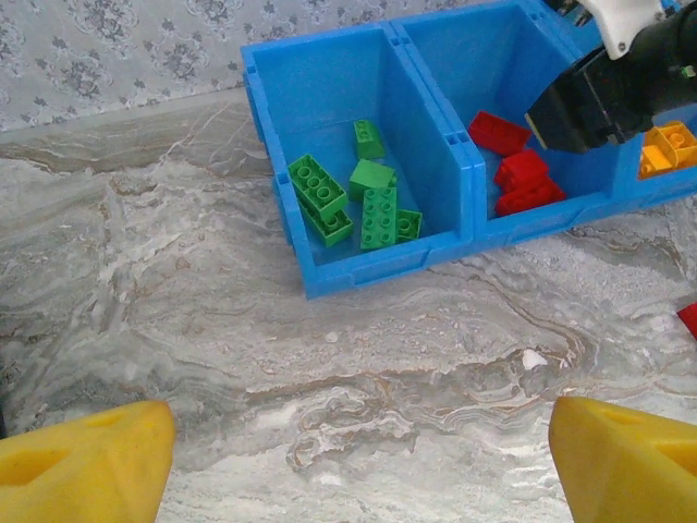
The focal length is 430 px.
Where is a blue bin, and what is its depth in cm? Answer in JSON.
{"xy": [417, 75], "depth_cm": 39.0}
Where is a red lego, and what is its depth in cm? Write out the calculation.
Location: (492, 133)
Edge pixels: (492, 150), (505, 119)
Size in pixels = √((505 - 492)² + (150 - 119)²) = 34 px
True size ≈ 3.9 cm
Distance = focal length × true size / size in pixels = 430 × 3.9 / 34 = 49.3 cm
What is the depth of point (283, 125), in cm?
49.1
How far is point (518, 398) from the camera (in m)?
0.36
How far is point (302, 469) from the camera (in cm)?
33.5
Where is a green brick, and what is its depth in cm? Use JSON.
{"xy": [318, 190], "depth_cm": 40.8}
